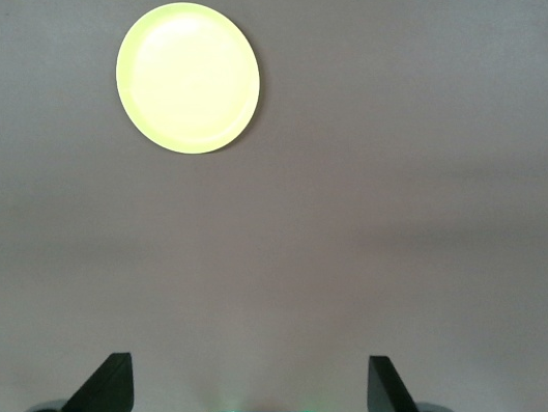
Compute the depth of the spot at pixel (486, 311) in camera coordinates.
62.8 cm
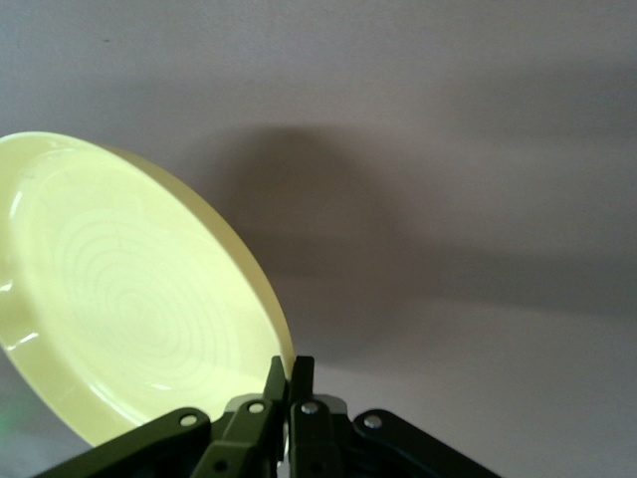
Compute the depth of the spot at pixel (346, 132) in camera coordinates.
22.4 cm
